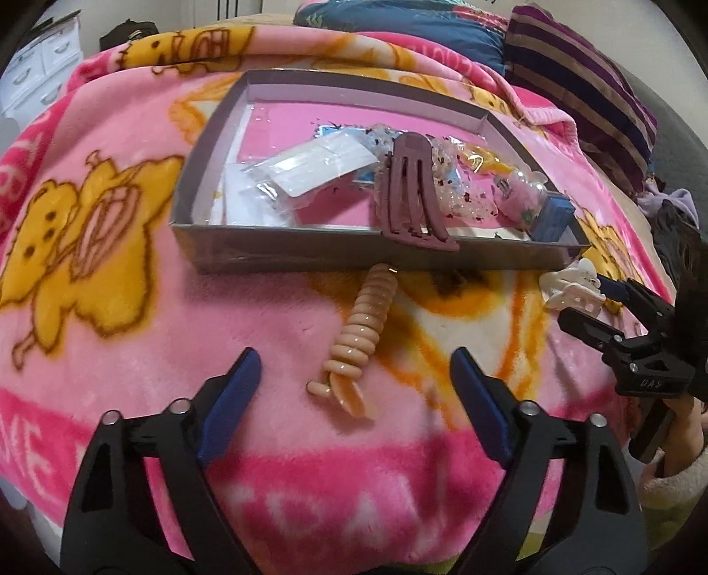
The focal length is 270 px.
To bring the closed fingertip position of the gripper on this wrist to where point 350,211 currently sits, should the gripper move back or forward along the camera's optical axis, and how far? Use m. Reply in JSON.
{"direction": "forward", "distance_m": 0.041}

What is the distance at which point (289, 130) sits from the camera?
0.211 metres

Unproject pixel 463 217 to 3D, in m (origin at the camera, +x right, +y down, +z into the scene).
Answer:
(0.071, -0.042, 0.164)

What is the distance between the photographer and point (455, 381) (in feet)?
0.343

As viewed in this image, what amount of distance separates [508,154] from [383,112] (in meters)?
0.157

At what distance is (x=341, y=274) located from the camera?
0.149 meters

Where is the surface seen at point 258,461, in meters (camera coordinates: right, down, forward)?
(-0.041, 0.078, 0.093)

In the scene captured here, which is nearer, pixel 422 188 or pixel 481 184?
pixel 422 188

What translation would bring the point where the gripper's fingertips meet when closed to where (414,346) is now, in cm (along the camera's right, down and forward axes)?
(3.2, 0.0, 0.9)

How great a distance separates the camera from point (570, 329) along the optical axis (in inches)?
5.68

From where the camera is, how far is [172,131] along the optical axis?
0.189m

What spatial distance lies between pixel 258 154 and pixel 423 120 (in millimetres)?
204

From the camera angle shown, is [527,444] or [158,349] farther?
[158,349]

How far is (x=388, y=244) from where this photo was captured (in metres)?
0.129

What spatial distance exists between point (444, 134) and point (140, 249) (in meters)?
0.315

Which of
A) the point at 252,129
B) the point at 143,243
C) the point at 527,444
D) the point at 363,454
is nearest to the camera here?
the point at 527,444

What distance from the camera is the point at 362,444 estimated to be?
0.108 meters

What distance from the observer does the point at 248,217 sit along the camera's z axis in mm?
138

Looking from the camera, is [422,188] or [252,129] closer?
[422,188]

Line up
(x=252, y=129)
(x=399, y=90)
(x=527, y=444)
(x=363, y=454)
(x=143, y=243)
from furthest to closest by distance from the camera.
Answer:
(x=399, y=90) → (x=252, y=129) → (x=143, y=243) → (x=363, y=454) → (x=527, y=444)

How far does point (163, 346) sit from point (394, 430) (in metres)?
0.120

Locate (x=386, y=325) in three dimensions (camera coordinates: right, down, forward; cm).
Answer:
(1.7, 2.3, 14.2)

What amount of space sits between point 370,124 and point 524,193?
0.162m

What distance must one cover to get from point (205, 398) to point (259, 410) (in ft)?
0.130

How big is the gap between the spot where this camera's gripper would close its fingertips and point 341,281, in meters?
0.039

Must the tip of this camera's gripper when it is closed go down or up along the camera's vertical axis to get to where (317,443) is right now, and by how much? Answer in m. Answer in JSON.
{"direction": "down", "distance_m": 0.036}

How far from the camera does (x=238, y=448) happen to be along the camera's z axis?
0.094 m
